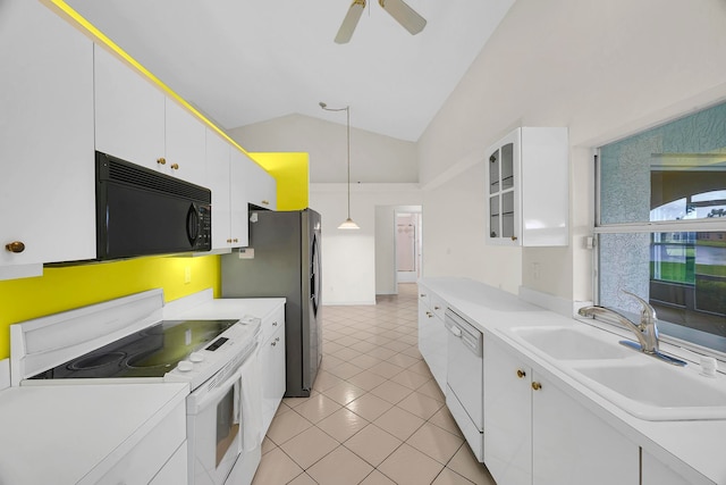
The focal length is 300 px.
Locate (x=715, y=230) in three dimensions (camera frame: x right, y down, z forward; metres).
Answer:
(1.35, -0.05, 1.15)

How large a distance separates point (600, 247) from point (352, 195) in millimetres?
4675

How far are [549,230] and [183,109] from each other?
86.2 inches

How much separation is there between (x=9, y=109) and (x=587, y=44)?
7.79ft

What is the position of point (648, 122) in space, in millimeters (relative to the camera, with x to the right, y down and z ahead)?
(1289, -543, 1357)

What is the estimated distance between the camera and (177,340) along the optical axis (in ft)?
5.13

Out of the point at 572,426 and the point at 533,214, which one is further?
the point at 533,214

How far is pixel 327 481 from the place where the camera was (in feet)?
5.69

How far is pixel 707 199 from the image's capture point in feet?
4.00

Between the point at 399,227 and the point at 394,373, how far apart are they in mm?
6221

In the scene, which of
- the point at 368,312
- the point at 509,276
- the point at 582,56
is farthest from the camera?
the point at 368,312

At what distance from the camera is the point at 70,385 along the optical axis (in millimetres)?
1085

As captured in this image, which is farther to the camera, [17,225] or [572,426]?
[572,426]

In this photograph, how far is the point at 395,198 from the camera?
6141 millimetres

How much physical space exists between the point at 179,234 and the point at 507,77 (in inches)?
104

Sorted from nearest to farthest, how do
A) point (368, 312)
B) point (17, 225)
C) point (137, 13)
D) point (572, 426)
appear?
point (17, 225), point (572, 426), point (137, 13), point (368, 312)

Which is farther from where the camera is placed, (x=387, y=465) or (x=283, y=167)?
(x=283, y=167)

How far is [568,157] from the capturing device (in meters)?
1.81

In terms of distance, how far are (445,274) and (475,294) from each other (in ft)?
9.73

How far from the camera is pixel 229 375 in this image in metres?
1.37

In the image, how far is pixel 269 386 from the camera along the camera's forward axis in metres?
2.09

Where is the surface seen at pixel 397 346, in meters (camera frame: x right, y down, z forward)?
(0.44, 1.31, 3.78)

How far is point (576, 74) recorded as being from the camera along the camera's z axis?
1.71 m
